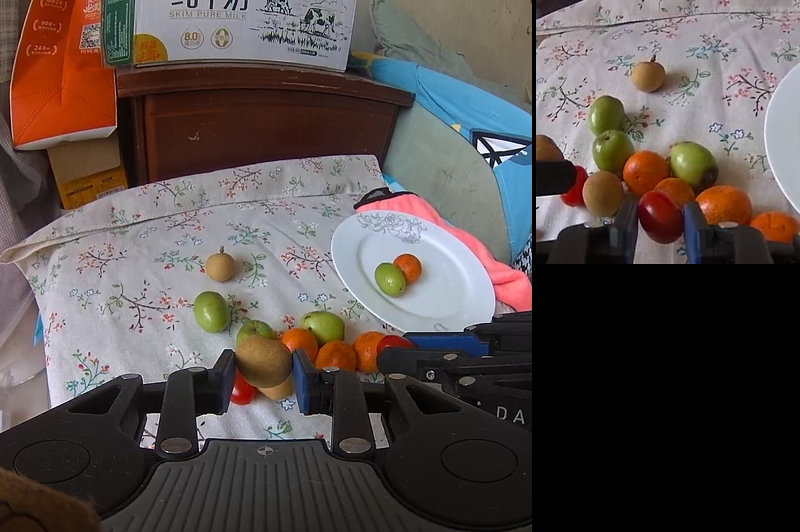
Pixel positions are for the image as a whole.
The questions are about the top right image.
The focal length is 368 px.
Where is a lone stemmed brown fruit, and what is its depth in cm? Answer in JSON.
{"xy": [647, 75], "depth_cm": 30.4}
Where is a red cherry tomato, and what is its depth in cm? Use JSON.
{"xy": [661, 217], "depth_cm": 13.0}
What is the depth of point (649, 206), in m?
0.133
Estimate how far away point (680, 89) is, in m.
0.311
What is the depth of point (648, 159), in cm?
22.9
